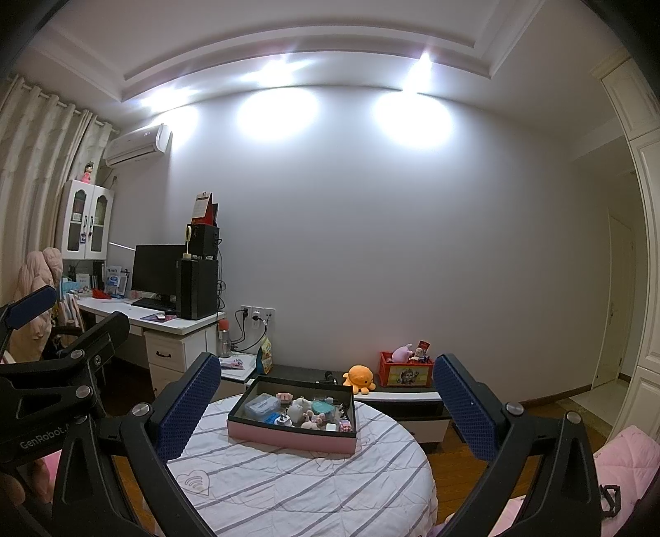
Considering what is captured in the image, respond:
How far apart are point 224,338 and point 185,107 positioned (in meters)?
2.130

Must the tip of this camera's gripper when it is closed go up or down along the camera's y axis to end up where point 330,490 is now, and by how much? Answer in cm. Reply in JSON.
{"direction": "down", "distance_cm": 33.3}

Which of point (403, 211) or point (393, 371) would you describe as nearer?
point (393, 371)

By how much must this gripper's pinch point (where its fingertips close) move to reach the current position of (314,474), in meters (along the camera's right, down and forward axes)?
(-0.022, 0.329, 0.258)

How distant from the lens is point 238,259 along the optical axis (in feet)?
5.579

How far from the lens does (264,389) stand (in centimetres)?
69.2

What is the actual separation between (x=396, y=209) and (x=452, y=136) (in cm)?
83.2

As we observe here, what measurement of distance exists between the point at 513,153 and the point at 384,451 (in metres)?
2.370

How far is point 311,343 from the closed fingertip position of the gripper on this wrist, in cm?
160.8

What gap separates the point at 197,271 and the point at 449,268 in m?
1.646

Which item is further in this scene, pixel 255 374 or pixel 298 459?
pixel 255 374

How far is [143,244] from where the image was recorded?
1761 millimetres

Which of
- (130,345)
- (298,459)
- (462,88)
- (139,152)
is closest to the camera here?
(298,459)

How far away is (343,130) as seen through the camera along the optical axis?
1.626 m

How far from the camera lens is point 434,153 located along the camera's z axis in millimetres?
1591

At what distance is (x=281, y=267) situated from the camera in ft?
5.523

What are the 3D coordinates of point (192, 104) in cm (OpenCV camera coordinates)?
(-123.9, -166.4, 169.5)

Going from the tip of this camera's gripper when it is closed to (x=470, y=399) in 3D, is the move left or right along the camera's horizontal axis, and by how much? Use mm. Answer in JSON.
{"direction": "right", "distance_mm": 55}

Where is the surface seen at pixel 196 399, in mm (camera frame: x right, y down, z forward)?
(-54, 49, 89)

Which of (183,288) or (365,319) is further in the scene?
(365,319)

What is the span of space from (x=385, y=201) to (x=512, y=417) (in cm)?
170.8

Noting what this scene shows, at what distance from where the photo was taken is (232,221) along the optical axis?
1.694m

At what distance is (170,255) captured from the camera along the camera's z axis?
1568mm

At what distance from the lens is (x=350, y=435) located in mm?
458

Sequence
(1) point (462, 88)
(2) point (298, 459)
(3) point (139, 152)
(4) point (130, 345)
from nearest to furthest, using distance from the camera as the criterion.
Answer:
(2) point (298, 459) → (1) point (462, 88) → (3) point (139, 152) → (4) point (130, 345)

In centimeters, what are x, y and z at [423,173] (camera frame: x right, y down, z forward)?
(69.7, -78.1, 160.3)

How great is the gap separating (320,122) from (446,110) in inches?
41.78
